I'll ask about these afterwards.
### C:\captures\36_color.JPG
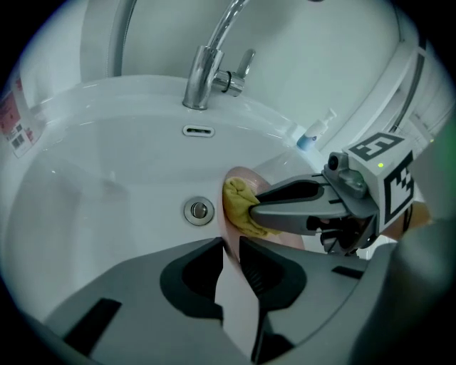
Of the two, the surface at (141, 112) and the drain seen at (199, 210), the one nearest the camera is the surface at (141, 112).
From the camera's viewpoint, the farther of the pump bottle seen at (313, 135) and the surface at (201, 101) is the pump bottle seen at (313, 135).
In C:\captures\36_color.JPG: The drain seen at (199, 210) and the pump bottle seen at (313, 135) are 0.407 m apart.
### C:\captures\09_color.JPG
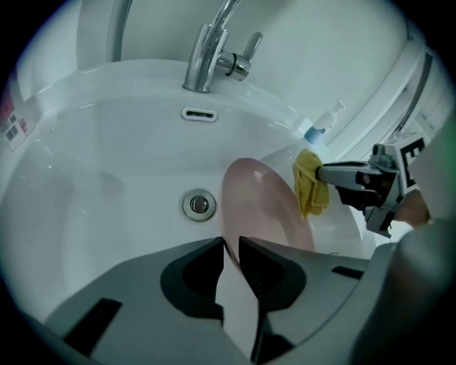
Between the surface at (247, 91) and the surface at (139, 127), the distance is 0.241 m.
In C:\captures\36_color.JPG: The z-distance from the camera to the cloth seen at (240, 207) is 0.129 m.
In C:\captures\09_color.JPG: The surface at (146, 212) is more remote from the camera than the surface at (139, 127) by 0.035 m.
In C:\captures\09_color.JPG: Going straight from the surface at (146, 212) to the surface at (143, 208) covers 0.009 m.
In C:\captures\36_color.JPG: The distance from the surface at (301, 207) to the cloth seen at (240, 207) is 0.068 m.
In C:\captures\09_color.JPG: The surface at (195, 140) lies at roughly 0.173 m from the camera.
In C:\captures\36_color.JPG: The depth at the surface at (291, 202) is 0.106 m.
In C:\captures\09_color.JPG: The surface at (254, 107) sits 0.200 m from the camera.
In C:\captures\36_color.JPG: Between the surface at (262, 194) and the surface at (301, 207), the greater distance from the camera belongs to the surface at (262, 194).
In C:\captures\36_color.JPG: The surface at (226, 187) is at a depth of 0.141 m.
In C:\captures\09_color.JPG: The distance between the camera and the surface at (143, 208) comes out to 0.153 m.
